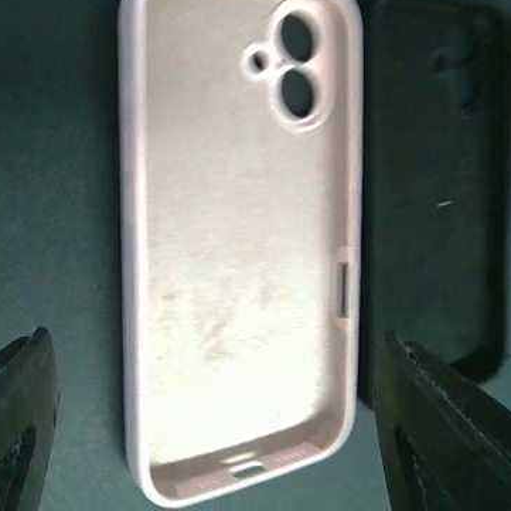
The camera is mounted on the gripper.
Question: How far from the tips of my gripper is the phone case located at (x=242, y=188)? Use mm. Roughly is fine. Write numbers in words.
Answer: seventy-eight millimetres

